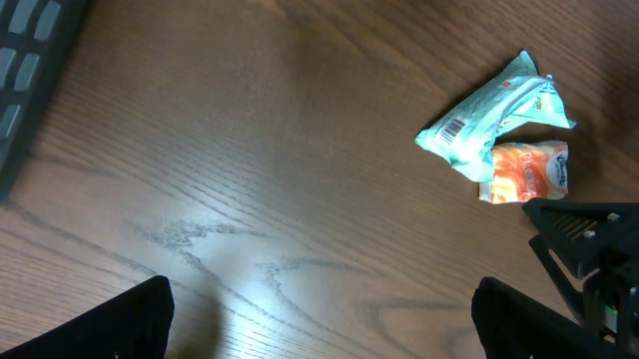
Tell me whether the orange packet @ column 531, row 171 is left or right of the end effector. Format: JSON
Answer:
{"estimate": "right"}
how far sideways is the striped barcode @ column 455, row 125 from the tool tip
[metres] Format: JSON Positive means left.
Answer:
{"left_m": -0.115}
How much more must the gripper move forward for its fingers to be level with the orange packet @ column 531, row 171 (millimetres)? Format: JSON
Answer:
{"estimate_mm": 194}
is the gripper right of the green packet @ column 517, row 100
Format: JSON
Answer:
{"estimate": false}
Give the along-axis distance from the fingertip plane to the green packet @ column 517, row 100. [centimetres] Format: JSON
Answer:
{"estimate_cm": 19.3}
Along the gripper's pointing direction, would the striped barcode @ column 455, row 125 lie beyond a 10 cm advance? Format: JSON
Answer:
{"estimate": true}
